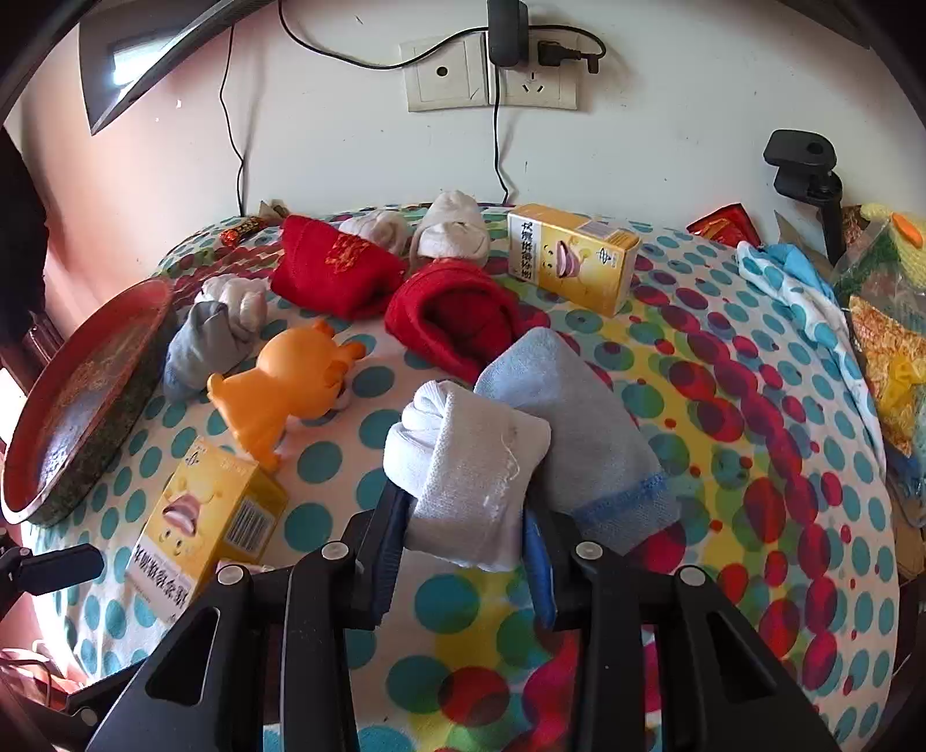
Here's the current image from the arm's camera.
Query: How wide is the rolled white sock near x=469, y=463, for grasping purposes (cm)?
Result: around 4.0 centimetres
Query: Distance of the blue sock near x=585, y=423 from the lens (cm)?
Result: around 11.5 centimetres
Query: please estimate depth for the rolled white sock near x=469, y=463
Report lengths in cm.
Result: around 9.2 centimetres
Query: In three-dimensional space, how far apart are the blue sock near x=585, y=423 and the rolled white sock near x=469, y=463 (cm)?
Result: around 4.7 centimetres
